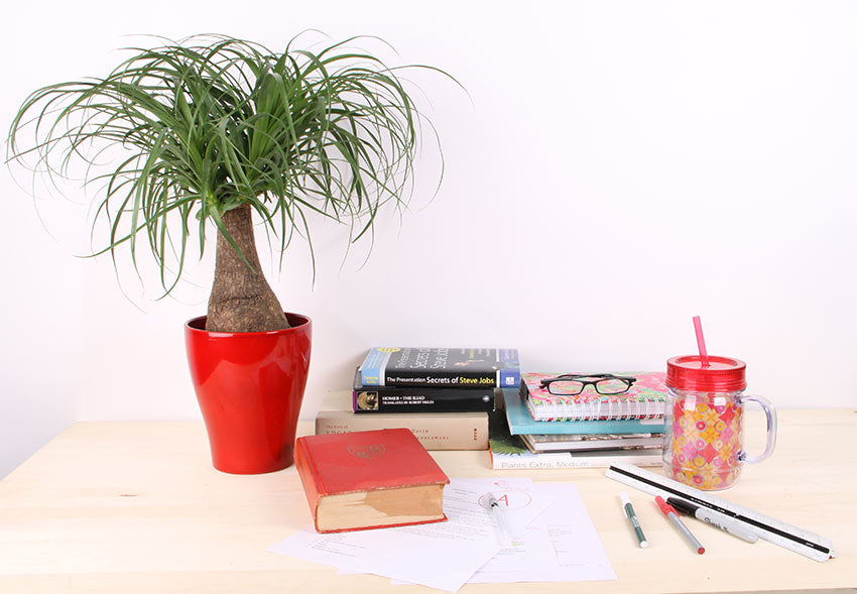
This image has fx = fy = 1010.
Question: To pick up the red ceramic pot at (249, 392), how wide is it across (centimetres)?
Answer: Approx. 18.8 centimetres.

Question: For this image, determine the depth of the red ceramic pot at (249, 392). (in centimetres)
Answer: Approx. 133.6 centimetres.

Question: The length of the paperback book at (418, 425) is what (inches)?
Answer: Approx. 9.7 inches.

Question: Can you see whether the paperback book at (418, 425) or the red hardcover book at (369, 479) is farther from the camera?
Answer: The paperback book.

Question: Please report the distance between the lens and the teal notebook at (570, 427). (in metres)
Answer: Approx. 1.406 metres.

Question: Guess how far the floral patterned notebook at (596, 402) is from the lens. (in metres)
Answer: Approx. 1.409 metres.

